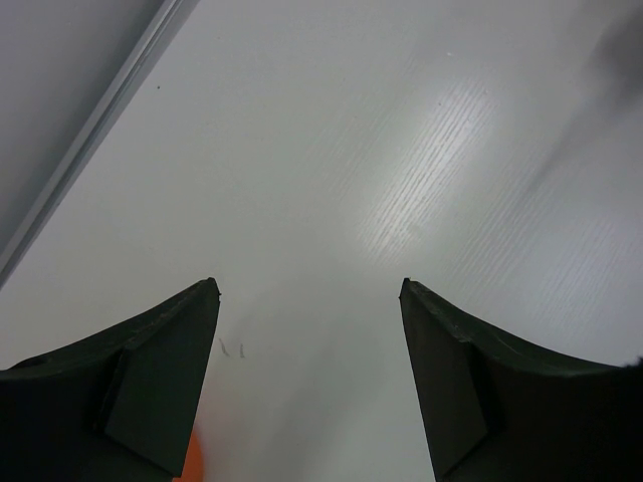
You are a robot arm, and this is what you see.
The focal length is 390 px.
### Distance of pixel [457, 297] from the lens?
About 34.7 cm.

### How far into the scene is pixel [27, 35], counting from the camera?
About 31.8 cm.

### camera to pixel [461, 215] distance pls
About 35.1 cm.

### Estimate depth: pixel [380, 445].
About 34.3 cm.

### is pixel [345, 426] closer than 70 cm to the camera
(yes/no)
Yes.

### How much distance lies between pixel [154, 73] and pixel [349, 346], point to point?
About 32.0 cm.

